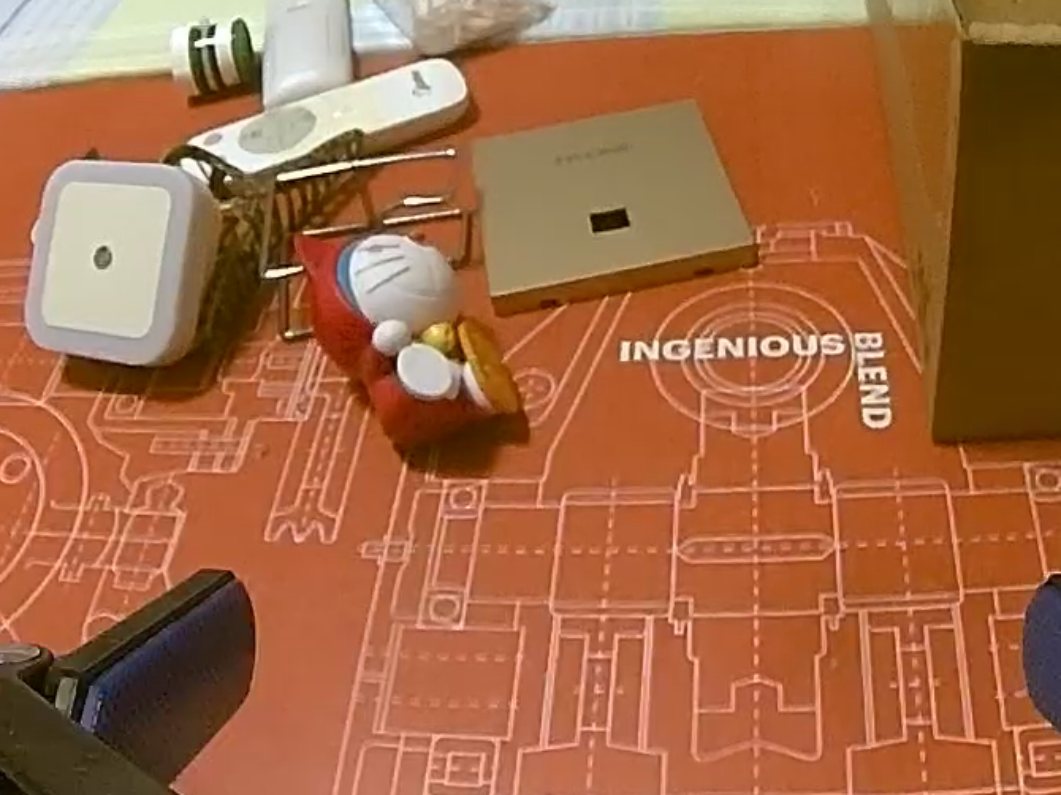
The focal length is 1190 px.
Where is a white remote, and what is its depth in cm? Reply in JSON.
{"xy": [339, 114], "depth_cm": 44.8}
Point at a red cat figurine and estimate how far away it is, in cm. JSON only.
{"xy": [410, 333], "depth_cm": 31.8}
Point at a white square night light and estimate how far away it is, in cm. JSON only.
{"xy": [114, 270], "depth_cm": 35.4}
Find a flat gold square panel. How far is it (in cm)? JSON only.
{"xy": [608, 222], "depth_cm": 39.0}
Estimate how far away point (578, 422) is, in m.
0.340
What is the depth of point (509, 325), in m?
0.372
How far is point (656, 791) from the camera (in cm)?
25.5
